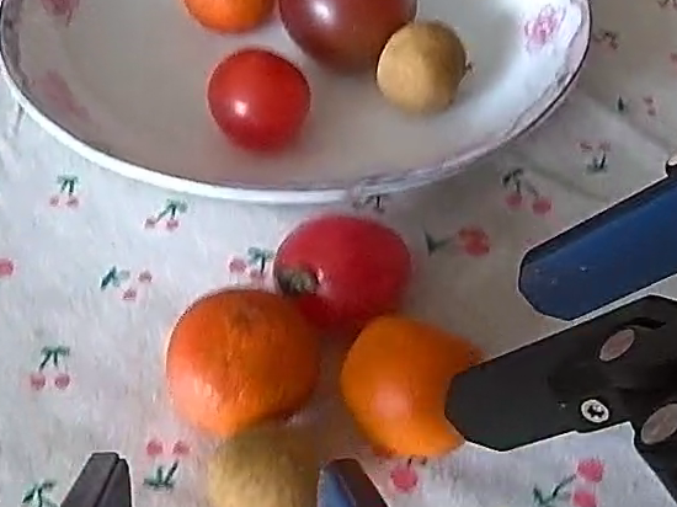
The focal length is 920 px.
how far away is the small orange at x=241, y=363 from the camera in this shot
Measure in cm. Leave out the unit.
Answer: 19.5
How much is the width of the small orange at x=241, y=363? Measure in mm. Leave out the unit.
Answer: 34
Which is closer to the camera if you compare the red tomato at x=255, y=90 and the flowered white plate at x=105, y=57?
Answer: red tomato
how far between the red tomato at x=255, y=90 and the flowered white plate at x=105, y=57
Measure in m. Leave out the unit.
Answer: 0.066
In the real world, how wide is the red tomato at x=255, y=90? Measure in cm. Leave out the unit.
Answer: 2.9
